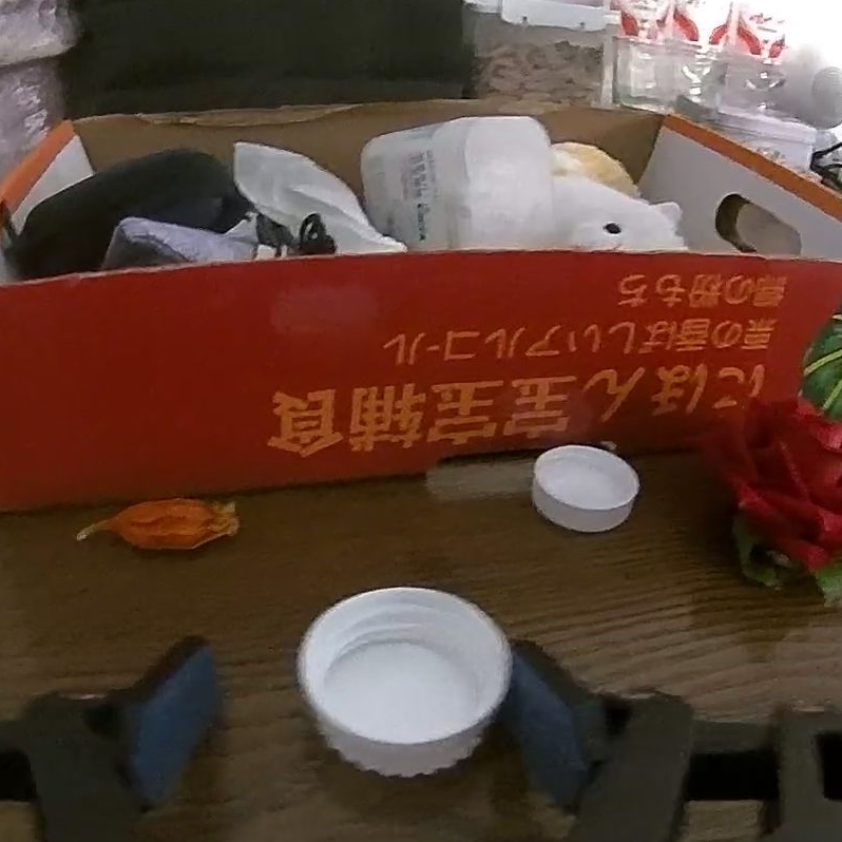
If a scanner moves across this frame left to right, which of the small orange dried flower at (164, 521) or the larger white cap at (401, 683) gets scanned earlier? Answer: the small orange dried flower
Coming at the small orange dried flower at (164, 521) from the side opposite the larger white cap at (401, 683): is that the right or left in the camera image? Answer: left
